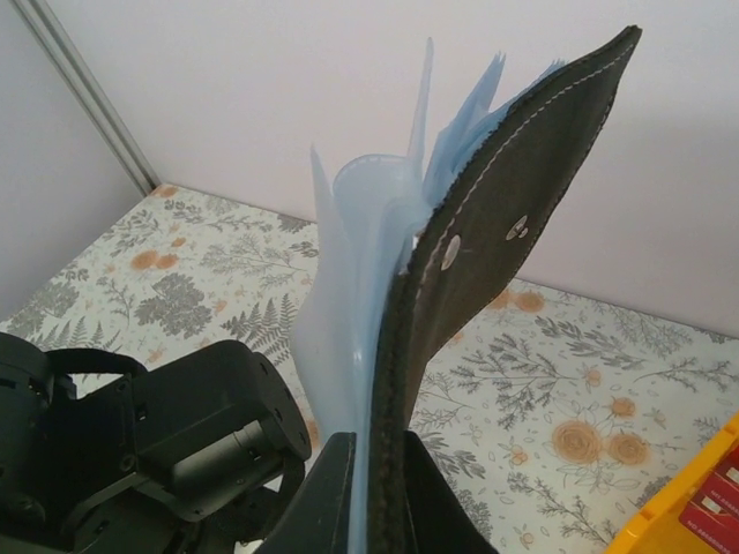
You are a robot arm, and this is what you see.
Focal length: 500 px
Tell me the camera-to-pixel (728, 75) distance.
Around 12.5 in.

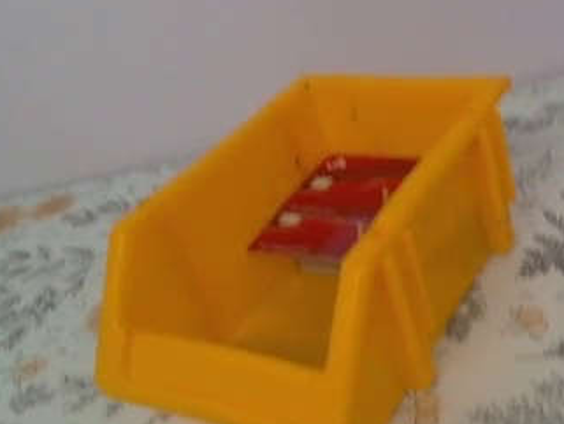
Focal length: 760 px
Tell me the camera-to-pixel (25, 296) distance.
Around 18.0 in.

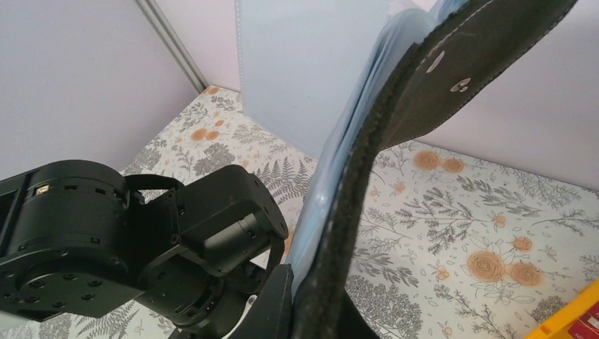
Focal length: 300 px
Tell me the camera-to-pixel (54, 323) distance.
Around 19.9 in.

